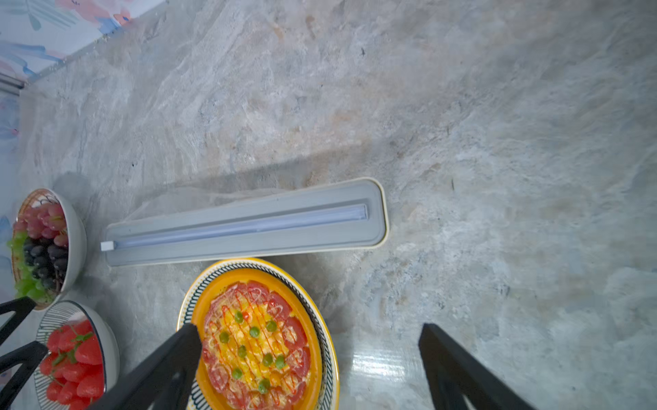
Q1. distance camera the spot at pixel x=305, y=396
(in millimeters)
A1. 235 mm

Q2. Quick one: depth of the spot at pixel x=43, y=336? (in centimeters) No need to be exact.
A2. 39 cm

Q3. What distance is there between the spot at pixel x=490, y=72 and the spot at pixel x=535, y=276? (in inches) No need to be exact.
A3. 7 in

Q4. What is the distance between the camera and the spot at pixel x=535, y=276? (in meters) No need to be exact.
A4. 0.19 m

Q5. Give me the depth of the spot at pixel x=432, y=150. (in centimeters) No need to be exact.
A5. 23 cm

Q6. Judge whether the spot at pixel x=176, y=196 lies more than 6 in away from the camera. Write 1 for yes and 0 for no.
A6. 1

